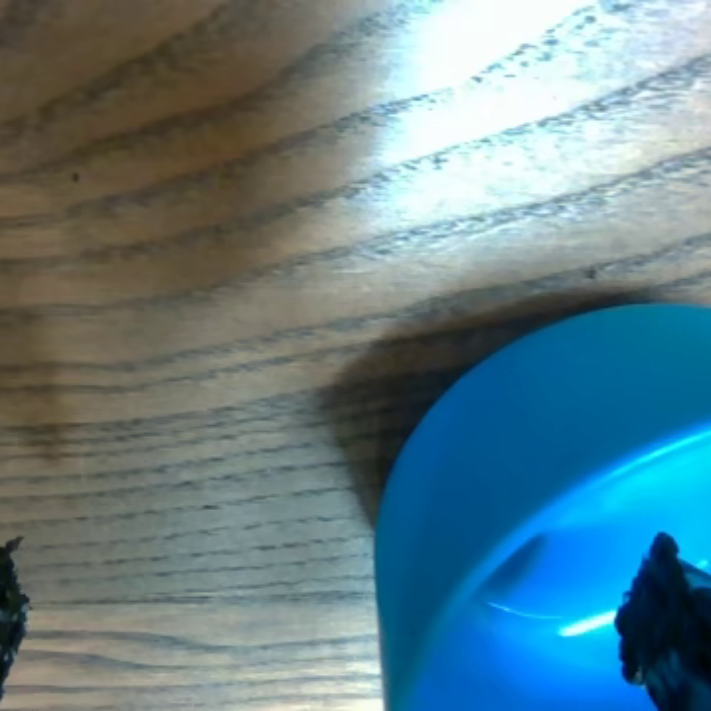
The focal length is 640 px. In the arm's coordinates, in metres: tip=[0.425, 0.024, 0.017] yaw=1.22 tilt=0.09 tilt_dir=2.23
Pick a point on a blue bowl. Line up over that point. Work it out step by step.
Blue bowl: at (660, 417)
Where the gripper would land: (325, 495)
Offset right in the picture ≈ 0.033 m
Offset up in the picture ≈ 0.039 m
Picture right, in the arm's axes = (cos(yaw), sin(yaw)) = (cos(1.22), sin(1.22)) = (0.344, 0.939)
Picture up, in the arm's axes = (-sin(yaw), cos(yaw)) = (-0.939, 0.344)
Move = offset right × picture right + offset up × picture up = 0.033 × (0.344, 0.939) + 0.039 × (-0.939, 0.344) = (-0.025, 0.044) m
Target = tip + move = (0.425, 0.024) + (-0.025, 0.044) = (0.400, 0.068) m
Length of the move = √((-0.025)² + 0.044²) = 0.051 m
Lined up before the move (within 0.02 m)? 0.051 ≥ 0.02, so no
